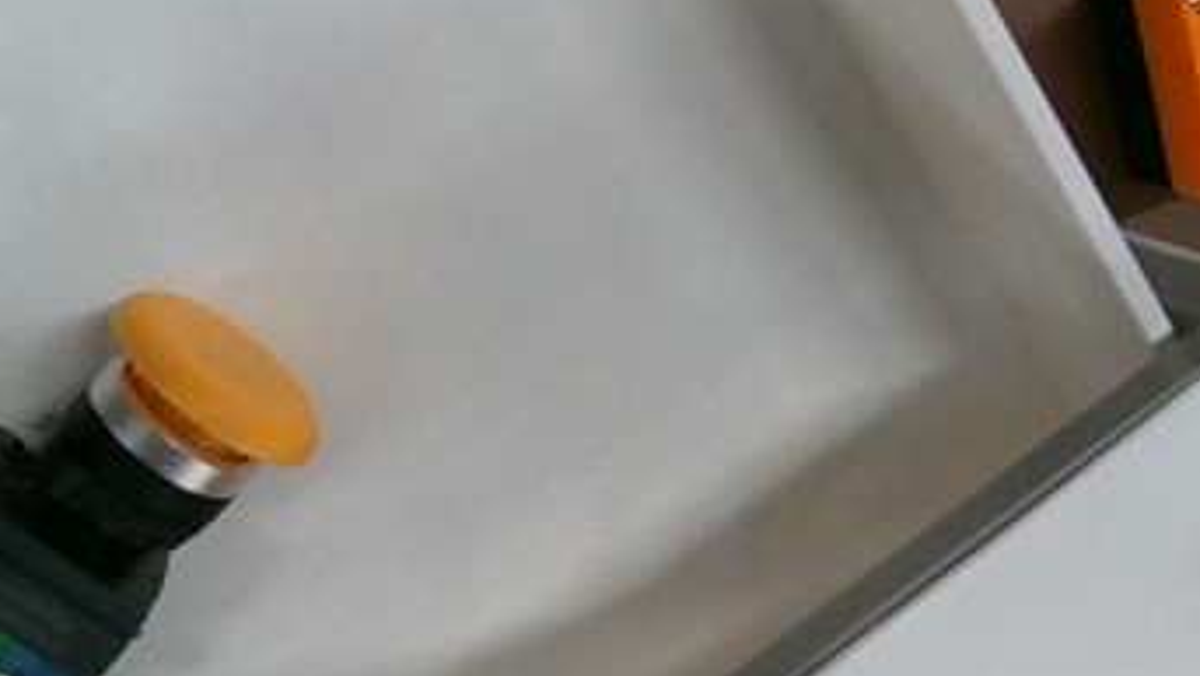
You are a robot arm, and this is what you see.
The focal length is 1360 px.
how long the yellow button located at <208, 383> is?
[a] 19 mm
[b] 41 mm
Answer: [b]
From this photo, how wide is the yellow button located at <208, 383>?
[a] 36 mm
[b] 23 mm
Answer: [b]
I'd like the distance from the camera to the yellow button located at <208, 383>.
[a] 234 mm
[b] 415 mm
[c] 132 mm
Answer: [a]
